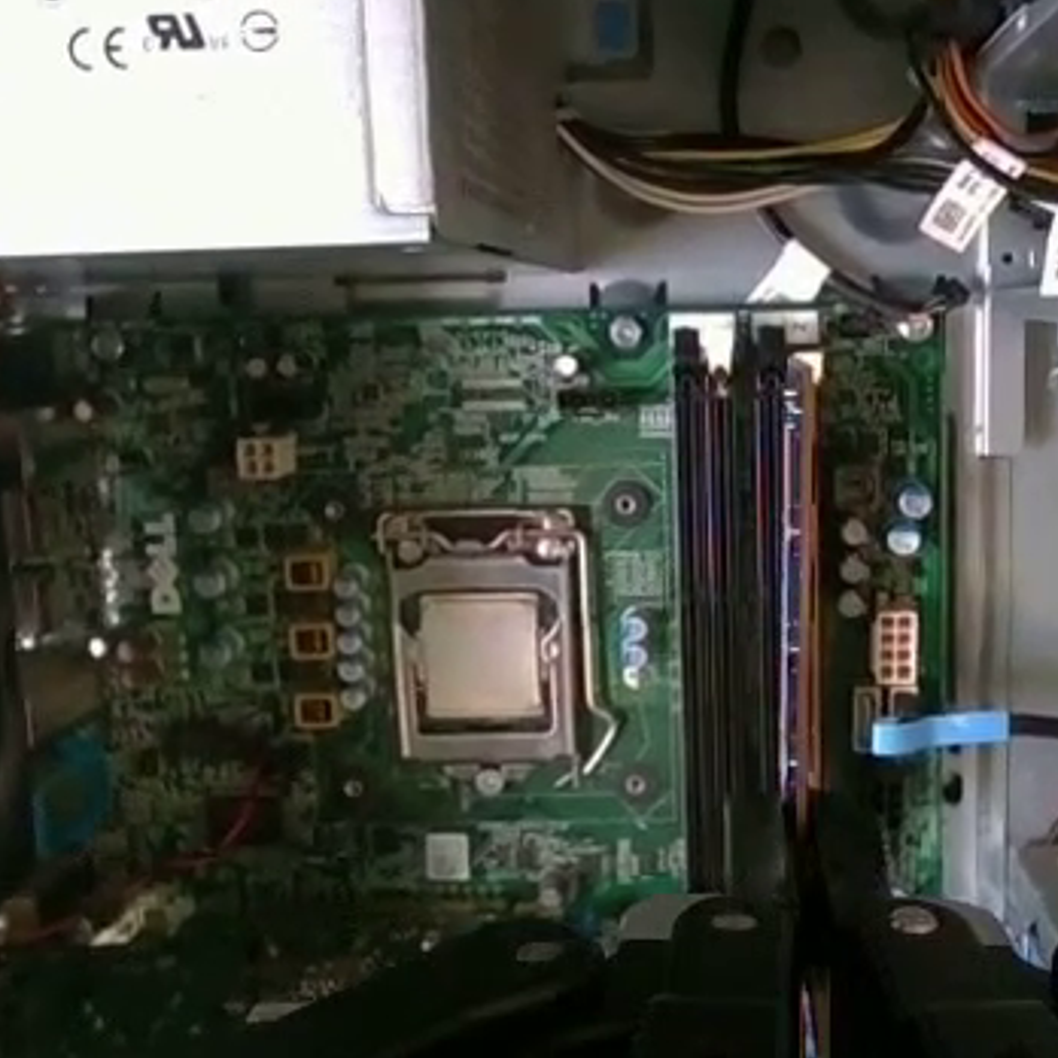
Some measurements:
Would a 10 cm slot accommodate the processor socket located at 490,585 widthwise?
Yes
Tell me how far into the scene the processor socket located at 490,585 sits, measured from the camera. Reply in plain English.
Measured from the camera, the processor socket located at 490,585 is 30.7 cm away.
